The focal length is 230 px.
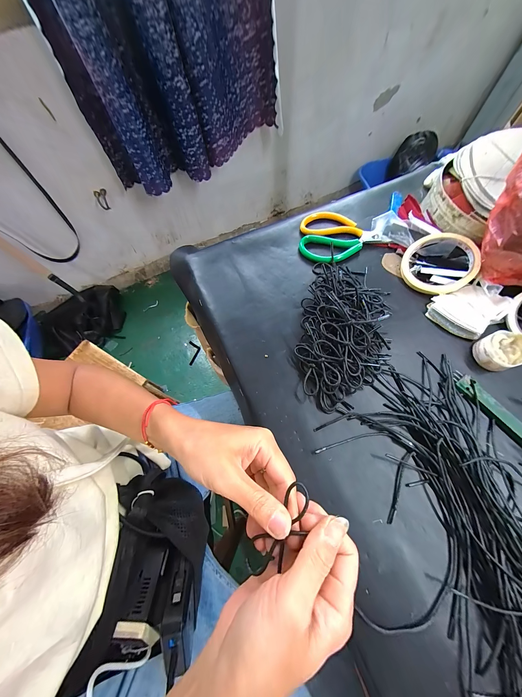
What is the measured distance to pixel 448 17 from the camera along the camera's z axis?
0.903 meters

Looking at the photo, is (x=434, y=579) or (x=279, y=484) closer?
(x=279, y=484)

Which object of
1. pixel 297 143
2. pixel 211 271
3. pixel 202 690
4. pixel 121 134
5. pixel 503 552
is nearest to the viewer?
pixel 202 690

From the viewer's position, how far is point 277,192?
4.104 ft

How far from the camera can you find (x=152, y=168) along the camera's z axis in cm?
81.7

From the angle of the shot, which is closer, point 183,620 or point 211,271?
point 183,620

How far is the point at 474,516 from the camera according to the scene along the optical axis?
22.7 centimetres

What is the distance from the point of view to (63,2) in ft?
1.951

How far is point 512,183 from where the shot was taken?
274 mm

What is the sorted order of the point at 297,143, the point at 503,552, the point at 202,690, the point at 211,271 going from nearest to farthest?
the point at 202,690, the point at 503,552, the point at 211,271, the point at 297,143

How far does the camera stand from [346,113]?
103.5 centimetres

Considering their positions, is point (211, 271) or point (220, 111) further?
point (220, 111)

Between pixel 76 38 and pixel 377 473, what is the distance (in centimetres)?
119.7

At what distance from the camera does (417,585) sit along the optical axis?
0.219 m

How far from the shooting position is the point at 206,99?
75.8 cm

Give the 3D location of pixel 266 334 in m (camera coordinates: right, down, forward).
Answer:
(0.007, -0.019, 0.327)

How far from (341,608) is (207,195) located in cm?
134.2

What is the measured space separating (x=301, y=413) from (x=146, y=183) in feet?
3.383

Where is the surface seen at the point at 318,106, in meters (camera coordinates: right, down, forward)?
(0.231, -0.974, 0.924)

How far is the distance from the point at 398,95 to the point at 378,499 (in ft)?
5.433

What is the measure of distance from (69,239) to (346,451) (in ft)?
4.415

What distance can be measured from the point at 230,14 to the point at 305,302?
3.026ft

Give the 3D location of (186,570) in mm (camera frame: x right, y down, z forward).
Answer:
(-85, 253, 261)
